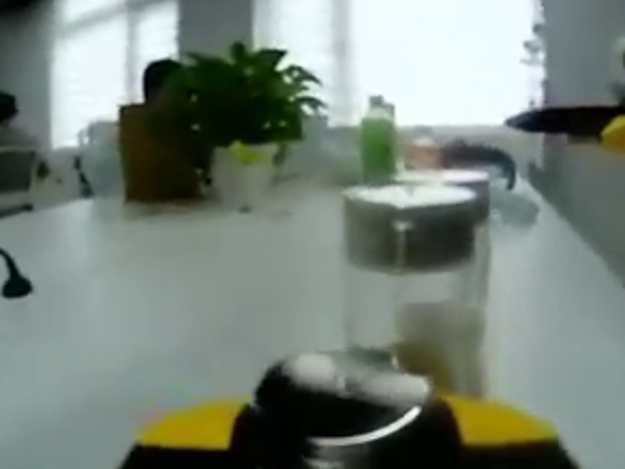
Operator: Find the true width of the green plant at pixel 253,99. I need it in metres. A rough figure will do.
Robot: Approximately 0.31 m.
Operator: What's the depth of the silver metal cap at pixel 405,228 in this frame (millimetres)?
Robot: Around 162 mm.
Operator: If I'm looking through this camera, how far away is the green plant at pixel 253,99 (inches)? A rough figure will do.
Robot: That's 37 in.
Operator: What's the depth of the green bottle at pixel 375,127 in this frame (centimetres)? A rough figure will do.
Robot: It's roughly 80 cm from the lens.
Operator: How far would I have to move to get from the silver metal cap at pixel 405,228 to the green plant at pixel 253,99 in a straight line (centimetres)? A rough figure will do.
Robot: They're about 84 cm apart.
